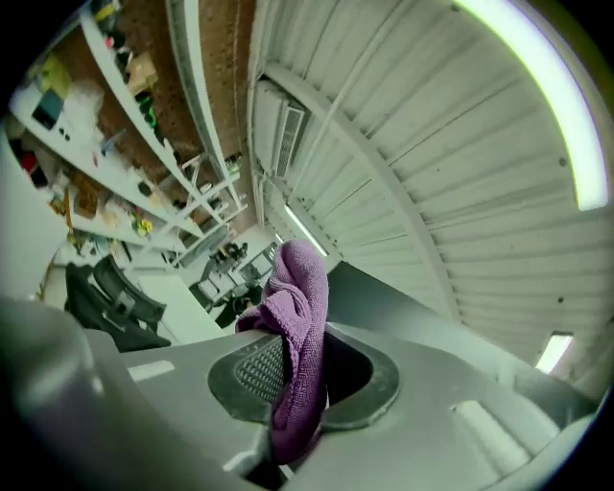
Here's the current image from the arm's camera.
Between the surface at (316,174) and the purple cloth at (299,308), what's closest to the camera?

the purple cloth at (299,308)

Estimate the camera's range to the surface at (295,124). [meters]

1.26 meters

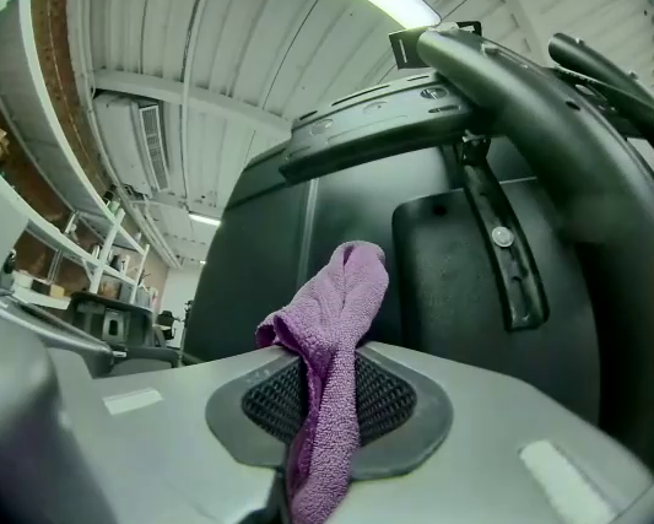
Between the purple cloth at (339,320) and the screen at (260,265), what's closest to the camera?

the purple cloth

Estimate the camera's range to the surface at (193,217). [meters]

2.28 meters

